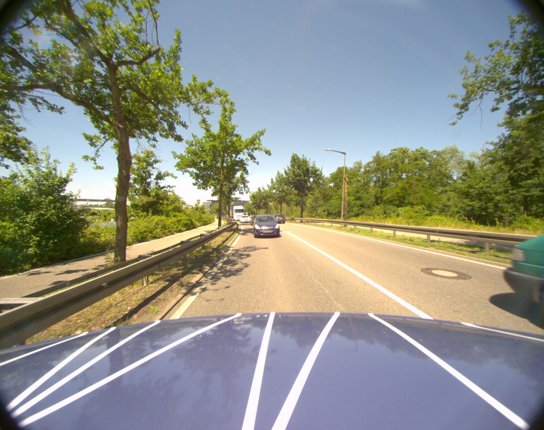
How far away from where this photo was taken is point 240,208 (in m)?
49.5

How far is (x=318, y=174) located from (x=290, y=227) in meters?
8.79

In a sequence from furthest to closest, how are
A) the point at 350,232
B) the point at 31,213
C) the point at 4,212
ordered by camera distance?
the point at 350,232
the point at 31,213
the point at 4,212

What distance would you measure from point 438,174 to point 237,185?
26058mm

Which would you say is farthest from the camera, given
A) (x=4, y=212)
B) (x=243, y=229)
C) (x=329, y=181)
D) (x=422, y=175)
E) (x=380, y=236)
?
(x=329, y=181)

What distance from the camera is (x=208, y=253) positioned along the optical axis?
25.2 feet

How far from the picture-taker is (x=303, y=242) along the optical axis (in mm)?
10565

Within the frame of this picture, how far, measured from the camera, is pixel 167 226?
499 inches

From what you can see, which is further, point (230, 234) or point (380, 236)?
point (230, 234)

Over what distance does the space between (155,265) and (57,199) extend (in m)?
5.06

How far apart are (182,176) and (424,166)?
28874 millimetres

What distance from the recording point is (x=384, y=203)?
93.9 ft

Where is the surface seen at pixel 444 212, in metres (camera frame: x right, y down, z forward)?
(21.85, -0.57, 24.33)

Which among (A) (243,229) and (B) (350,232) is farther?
(A) (243,229)

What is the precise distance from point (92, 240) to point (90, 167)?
409 cm

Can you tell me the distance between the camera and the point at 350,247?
867 centimetres

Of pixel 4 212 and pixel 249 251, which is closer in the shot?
pixel 4 212

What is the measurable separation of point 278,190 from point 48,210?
34445 mm

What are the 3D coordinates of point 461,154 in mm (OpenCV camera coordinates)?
(25884, -8655, 26223)

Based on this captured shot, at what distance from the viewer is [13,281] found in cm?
443

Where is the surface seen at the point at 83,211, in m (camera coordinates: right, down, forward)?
(-6.62, -0.20, 6.68)

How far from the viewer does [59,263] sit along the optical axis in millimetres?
6441

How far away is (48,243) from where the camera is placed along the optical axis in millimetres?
5293
